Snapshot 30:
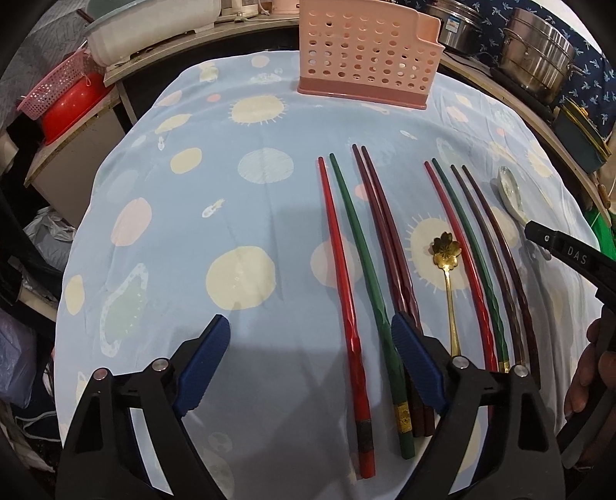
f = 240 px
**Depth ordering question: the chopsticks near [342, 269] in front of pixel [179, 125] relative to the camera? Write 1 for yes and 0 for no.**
1

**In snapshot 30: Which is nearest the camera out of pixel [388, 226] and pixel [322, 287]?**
Pixel [322, 287].

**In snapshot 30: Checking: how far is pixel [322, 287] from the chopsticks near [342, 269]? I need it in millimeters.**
17 mm.

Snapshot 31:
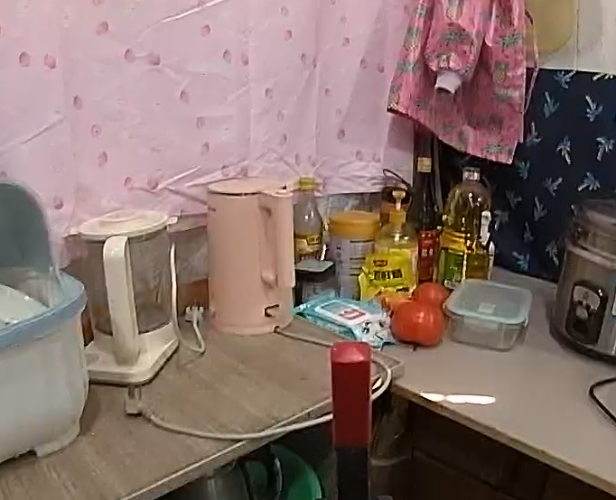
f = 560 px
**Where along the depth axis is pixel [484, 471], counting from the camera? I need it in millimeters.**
871 mm.

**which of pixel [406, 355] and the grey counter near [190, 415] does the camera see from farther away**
Pixel [406, 355].

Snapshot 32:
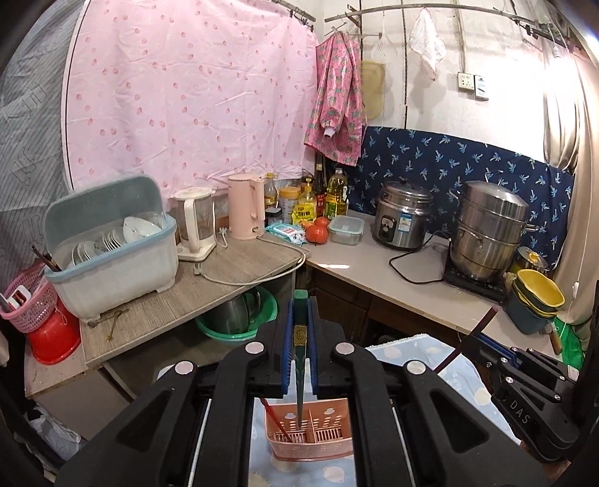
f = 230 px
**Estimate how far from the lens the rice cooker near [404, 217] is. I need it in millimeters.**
858 mm.

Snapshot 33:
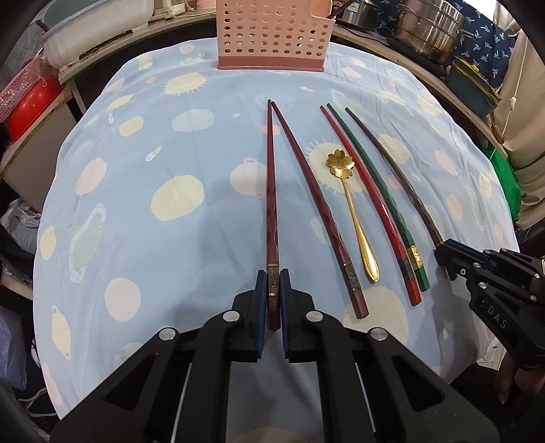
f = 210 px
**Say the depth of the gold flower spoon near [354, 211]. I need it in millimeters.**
164 mm.

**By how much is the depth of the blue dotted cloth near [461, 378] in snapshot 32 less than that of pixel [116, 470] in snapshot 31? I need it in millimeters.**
207 mm.

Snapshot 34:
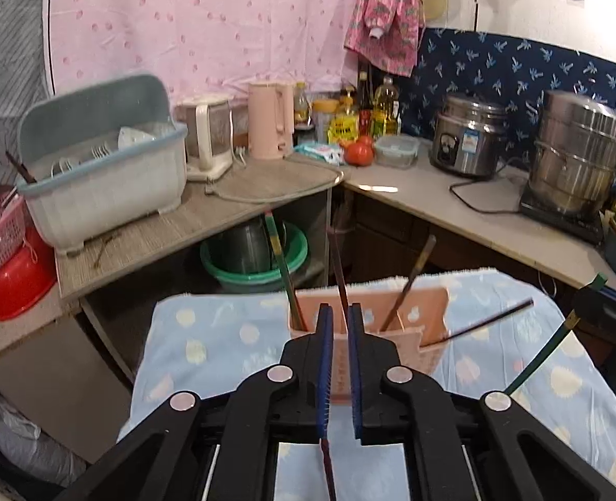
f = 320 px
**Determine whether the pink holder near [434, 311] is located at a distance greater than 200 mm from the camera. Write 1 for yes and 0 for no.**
1

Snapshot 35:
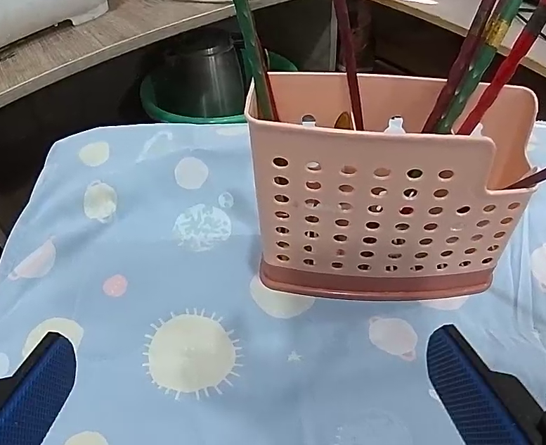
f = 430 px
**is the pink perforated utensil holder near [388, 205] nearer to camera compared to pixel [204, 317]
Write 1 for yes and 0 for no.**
1

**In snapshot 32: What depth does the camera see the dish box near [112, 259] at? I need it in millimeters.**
411 mm.

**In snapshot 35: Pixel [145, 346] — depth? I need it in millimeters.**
289 mm.

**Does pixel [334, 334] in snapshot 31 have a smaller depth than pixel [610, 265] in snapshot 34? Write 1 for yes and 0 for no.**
0

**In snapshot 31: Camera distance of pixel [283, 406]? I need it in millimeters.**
715 mm.

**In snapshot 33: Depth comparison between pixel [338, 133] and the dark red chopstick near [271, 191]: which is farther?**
Pixel [338, 133].

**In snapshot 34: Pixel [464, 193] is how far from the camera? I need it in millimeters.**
862 mm.

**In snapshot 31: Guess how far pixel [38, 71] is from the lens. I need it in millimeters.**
718 mm.

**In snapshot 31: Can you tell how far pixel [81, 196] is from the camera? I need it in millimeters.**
821 mm.

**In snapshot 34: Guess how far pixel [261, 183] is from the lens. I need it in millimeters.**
836 mm.

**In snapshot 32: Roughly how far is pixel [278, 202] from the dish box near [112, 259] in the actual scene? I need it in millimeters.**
804 mm.

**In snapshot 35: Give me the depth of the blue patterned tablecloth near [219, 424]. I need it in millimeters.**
253 mm.

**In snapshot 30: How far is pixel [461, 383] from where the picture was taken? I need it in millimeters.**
56 mm.

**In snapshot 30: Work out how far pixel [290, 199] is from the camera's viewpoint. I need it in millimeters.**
177 mm.

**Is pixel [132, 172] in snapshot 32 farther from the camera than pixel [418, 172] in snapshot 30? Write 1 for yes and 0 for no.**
1

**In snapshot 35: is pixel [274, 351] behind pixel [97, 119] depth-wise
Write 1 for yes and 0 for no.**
0

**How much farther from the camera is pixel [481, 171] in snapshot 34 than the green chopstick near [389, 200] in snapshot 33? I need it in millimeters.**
753 mm.

